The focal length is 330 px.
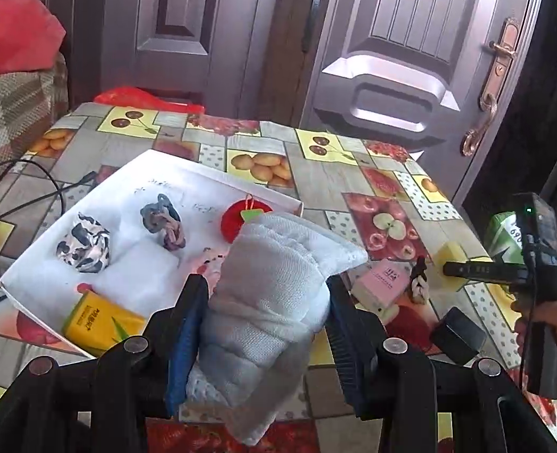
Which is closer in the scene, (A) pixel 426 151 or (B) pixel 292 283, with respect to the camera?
(B) pixel 292 283

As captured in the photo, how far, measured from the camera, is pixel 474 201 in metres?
2.133

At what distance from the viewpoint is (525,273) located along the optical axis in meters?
0.257

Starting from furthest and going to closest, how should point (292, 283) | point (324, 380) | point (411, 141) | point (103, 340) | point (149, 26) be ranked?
1. point (411, 141)
2. point (149, 26)
3. point (324, 380)
4. point (103, 340)
5. point (292, 283)

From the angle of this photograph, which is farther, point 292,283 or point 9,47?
point 9,47

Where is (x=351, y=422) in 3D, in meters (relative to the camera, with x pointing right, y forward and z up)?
(0.072, 0.269, -0.188)

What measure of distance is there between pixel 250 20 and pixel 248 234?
0.846 metres

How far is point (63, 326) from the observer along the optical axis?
0.796 feet

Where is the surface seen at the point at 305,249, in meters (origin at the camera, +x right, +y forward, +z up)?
(0.009, 0.105, -0.007)

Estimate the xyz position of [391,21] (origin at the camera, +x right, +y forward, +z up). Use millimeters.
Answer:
(337, 780, 589)

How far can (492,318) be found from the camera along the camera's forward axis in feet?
1.348

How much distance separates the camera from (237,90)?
34.73 inches

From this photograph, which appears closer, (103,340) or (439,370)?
(439,370)

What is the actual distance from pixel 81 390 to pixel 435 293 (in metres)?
0.468

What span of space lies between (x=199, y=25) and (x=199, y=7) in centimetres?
5.4

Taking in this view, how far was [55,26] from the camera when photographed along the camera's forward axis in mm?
462

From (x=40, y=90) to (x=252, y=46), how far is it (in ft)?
1.812

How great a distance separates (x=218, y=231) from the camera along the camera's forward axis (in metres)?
0.425

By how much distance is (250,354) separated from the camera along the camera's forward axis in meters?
0.091

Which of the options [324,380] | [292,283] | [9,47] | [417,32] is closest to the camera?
[292,283]

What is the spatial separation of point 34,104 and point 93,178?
0.885 ft

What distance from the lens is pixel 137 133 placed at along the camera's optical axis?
0.566 meters
